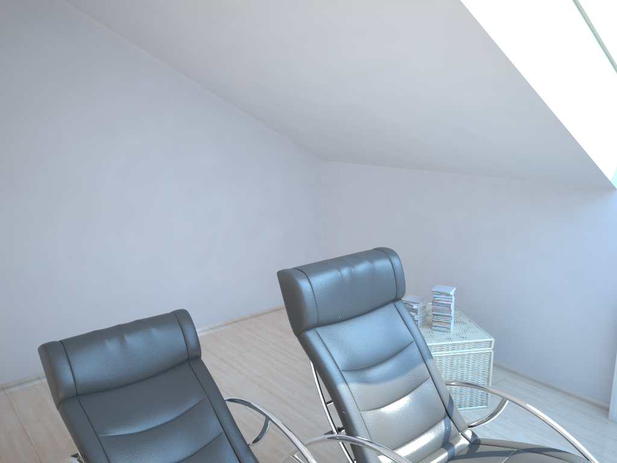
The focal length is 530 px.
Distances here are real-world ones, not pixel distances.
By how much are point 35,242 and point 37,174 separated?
19.9 inches

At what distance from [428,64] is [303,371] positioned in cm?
255

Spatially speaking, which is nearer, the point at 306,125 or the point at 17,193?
the point at 17,193

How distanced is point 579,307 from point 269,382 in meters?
2.28

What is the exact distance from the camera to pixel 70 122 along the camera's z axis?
3981 millimetres

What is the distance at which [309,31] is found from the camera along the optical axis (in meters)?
2.87

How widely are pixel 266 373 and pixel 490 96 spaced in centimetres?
262

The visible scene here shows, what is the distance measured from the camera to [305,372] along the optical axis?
4.20 meters

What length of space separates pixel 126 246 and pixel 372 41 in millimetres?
2714

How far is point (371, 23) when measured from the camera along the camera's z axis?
2.55 metres

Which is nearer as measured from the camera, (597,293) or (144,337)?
(144,337)

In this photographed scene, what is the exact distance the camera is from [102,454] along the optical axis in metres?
2.26

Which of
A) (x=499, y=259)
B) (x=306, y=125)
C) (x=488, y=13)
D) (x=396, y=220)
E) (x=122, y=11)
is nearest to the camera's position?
(x=488, y=13)

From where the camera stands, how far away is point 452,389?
11.8 ft

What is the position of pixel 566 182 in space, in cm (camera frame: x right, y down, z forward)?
(175, -33, 362)

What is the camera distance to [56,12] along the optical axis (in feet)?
12.5

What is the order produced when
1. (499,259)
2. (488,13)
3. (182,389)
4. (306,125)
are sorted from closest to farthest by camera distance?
(488,13) < (182,389) < (499,259) < (306,125)

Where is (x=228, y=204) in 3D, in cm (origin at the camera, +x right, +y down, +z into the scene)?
(-75, -25, 496)

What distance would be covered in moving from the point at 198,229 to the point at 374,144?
5.69 ft

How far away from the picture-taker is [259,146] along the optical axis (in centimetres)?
508

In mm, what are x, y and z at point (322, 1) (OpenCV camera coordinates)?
(67, -1085, 2522)

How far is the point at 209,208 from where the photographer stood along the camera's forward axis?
485cm

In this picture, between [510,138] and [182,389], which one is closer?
[182,389]
